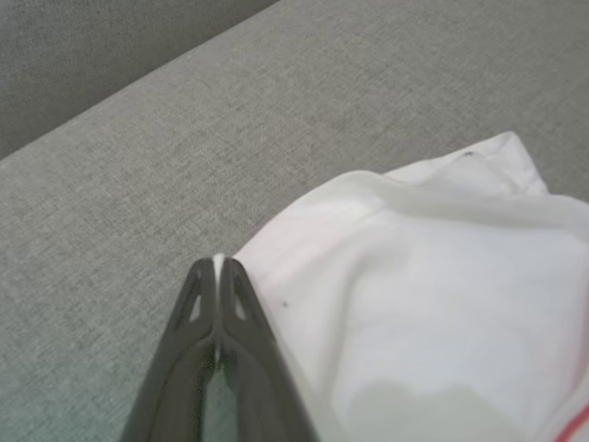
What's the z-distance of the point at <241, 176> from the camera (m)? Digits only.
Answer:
0.129
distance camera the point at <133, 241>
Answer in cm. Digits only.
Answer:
11.1
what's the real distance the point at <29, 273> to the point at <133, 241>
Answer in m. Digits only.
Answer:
0.032
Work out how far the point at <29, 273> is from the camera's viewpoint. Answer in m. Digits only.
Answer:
0.100
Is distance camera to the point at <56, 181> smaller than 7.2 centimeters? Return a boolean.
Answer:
False
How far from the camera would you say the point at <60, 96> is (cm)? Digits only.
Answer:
22.0
